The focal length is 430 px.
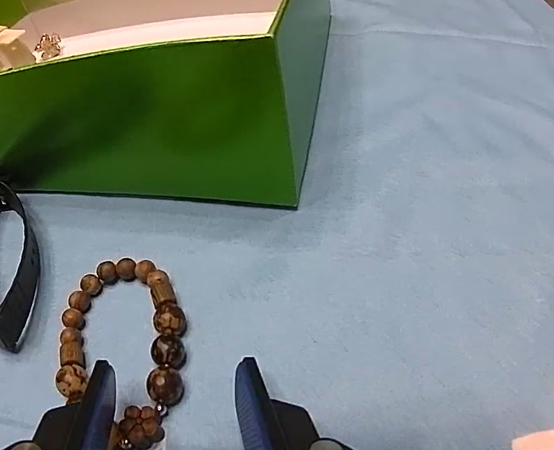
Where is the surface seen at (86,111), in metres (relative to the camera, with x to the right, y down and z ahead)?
(-0.071, -0.045, 0.149)

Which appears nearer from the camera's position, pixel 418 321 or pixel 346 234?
pixel 418 321

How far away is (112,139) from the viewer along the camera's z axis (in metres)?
0.159

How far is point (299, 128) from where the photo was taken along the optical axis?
0.530 ft

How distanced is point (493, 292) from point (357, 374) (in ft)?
0.198

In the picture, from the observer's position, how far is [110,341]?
141mm

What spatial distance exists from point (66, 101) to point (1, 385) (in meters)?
0.114

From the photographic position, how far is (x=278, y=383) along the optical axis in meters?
0.127

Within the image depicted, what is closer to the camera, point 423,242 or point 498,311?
point 498,311

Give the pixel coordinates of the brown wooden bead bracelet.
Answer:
[119,347]

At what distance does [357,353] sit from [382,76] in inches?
6.54

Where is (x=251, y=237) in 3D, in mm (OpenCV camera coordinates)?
(-10, 5, 166)

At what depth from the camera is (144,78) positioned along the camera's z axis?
0.134m

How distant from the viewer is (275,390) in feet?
0.413

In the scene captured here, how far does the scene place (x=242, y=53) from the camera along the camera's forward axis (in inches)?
4.79

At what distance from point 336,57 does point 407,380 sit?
7.77 inches

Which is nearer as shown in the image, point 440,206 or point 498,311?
point 498,311

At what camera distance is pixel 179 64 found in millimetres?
128
